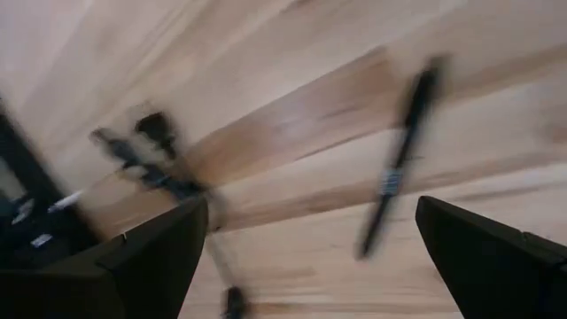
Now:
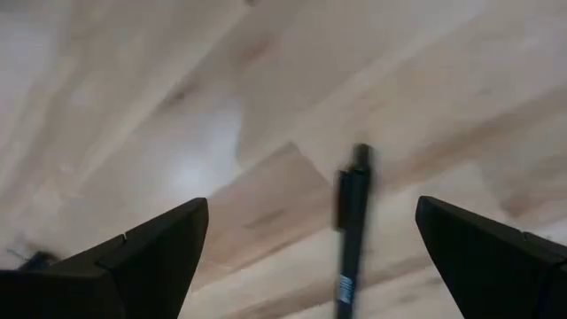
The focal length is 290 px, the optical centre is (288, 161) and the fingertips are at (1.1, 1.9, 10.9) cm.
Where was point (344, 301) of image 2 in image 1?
[383, 198]
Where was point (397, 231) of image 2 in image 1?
[449, 143]
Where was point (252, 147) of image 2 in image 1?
[351, 46]
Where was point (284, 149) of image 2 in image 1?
[376, 51]
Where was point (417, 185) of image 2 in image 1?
[474, 101]
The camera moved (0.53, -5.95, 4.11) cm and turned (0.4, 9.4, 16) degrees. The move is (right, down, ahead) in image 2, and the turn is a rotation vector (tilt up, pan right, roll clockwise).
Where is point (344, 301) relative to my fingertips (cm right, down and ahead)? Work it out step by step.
Same point in image 1: (383, 198)
Lens distortion: small
With the camera's turn undone = (383, 198) rotated by (-0.4, -9.4, -16) degrees = (340, 178)
Disparity in y = 178 - 301 = -123 px
Pixels from centre = 178 - 161 = 17 px
Depth = (focal length * move down - pixels from centre * move ahead) / disparity = (290 * (-5.95) - 17 * 4.11) / (-123) = (-1725.5 - 69.87) / (-123) = -1795.37 / (-123) = 14.6 cm
Right of the camera = (x - centre x) * depth / focal length = (344 - 288) * 14.6 / 290 = 2.8 cm
Down from the camera = (y - centre y) * depth / focal length = (301 - 161) * 14.6 / 290 = 7.0 cm
Offset = (right, down, depth) - fingertips = (2.8, 7.0, 14.6) - (1.1, 1.9, 10.9) = (1.7, 5.1, 3.7) cm
Between the fingers? no
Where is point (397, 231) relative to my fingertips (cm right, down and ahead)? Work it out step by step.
Same point in image 1: (449, 143)
Lens distortion: small
With the camera's turn undone = (449, 143) rotated by (-0.4, -9.4, -16) degrees = (382, 112)
Disparity in y = 112 - 231 = -119 px
Pixels from centre = 112 - 161 = -49 px
Depth = (focal length * move down - pixels from centre * move ahead) / disparity = (290 * (-5.95) - (-49) * 4.11) / (-119) = (-1725.5 - (-201.39)) / (-119) = -1524.11 / (-119) = 12.8 cm
Right of the camera = (x - centre x) * depth / focal length = (397 - 288) * 12.8 / 290 = 4.8 cm
Down from the camera = (y - centre y) * depth / focal length = (231 - 161) * 12.8 / 290 = 3.1 cm
Offset = (right, down, depth) - fingertips = (4.8, 3.1, 12.8) - (1.1, 1.9, 10.9) = (3.7, 1.2, 1.9) cm
Between the fingers? no
